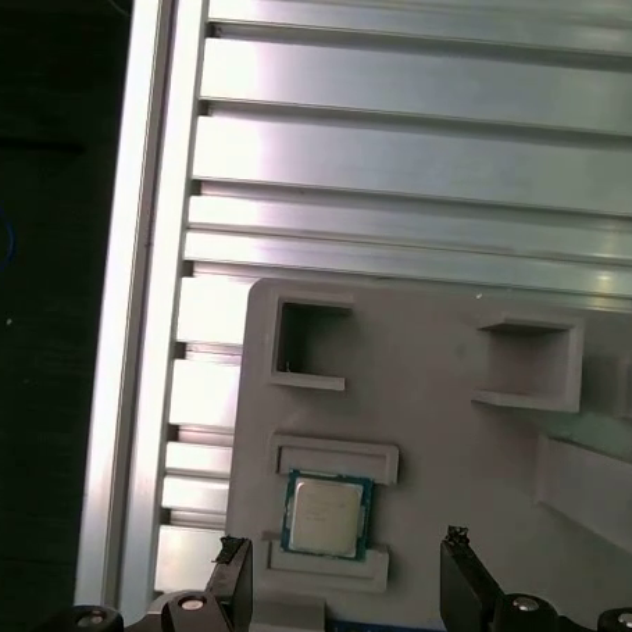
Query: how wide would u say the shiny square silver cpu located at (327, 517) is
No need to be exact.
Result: 4 cm
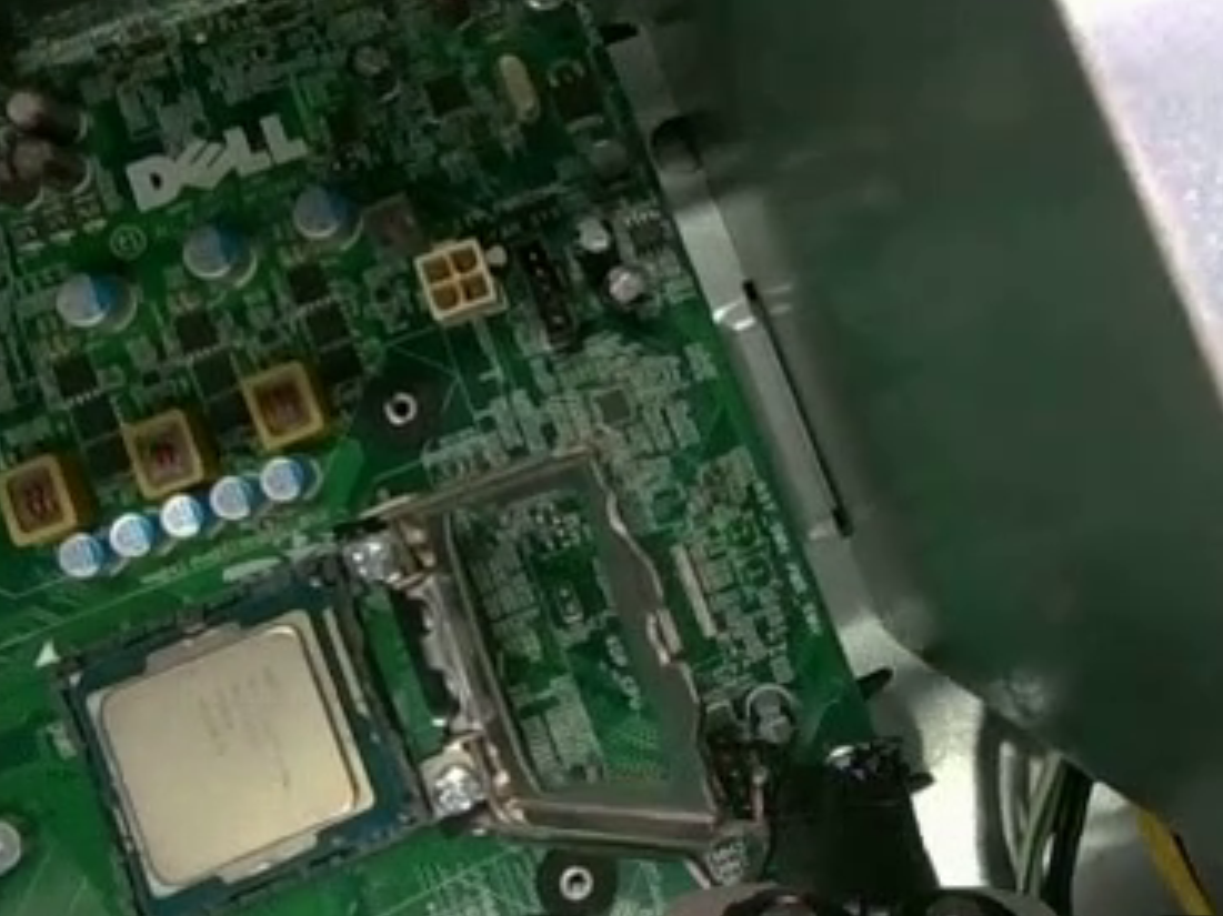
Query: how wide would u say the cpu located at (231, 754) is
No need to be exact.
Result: 3 cm
